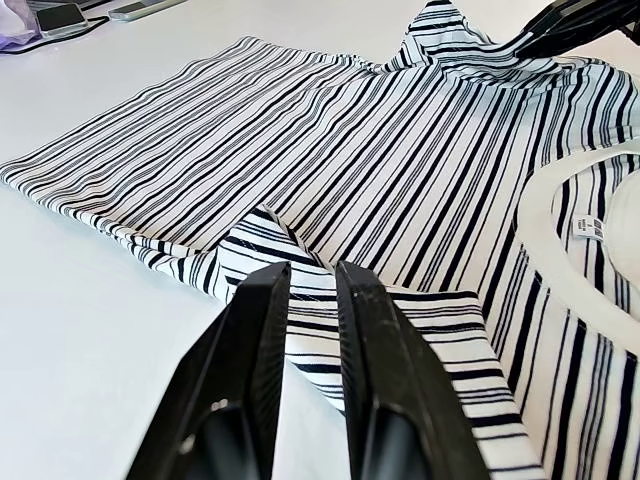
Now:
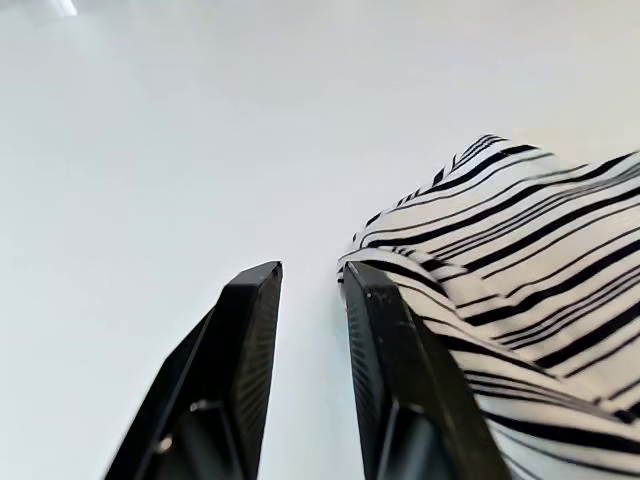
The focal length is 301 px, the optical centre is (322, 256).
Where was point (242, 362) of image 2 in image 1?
on the gripper
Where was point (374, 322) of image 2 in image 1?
on the gripper
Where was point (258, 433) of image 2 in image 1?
on the gripper
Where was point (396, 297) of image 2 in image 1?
on the gripper
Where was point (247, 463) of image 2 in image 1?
on the gripper
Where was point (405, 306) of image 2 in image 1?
on the gripper
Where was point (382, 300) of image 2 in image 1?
on the gripper
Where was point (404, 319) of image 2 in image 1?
on the gripper
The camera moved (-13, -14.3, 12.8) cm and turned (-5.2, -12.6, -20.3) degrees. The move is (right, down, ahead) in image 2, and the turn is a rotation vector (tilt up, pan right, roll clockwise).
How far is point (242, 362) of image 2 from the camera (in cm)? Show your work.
In image 1: it moves with the camera, so can't triangulate
Estimated depth ≈ 5.9 cm
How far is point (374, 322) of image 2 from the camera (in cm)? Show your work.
In image 1: it moves with the camera, so can't triangulate
Estimated depth ≈ 6.3 cm
